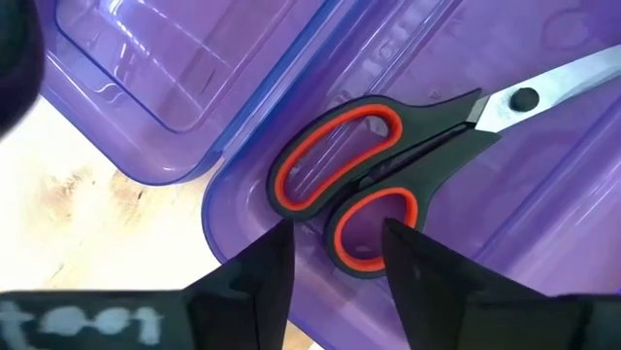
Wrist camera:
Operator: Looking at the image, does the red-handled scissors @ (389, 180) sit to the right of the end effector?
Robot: yes
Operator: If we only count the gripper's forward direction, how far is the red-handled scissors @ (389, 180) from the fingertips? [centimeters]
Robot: about 2.0 centimeters
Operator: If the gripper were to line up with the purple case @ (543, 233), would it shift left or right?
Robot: right
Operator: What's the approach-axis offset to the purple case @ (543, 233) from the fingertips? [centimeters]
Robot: about 2.2 centimeters
